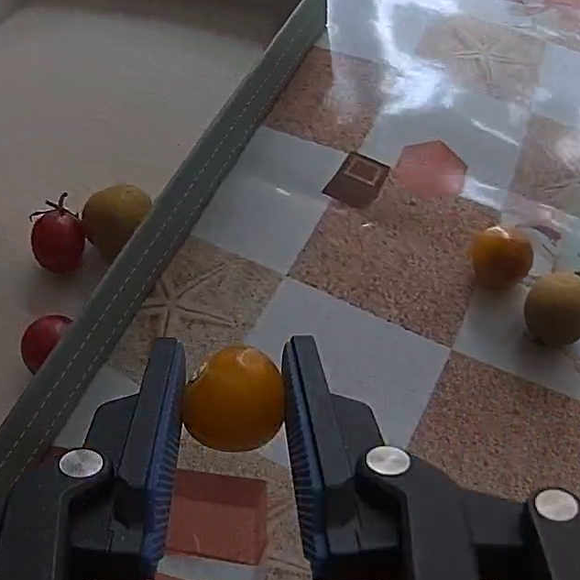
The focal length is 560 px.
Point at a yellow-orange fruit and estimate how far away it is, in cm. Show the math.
Position in the image: (234, 398)
Opposite edges: (197, 442), (275, 364)
Size in pixels = √((275 − 197)² + (442 − 364)²) = 110 px
Actual size ≈ 2.2 cm
Distance from the camera = focal length × actual size ÷ size in pixels = 560 × 2.2 ÷ 110 = 11.2 cm
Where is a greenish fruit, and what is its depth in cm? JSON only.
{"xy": [560, 309], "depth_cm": 16.1}
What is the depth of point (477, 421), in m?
0.163
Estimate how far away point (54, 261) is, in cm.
20.3
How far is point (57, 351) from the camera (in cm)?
16.1
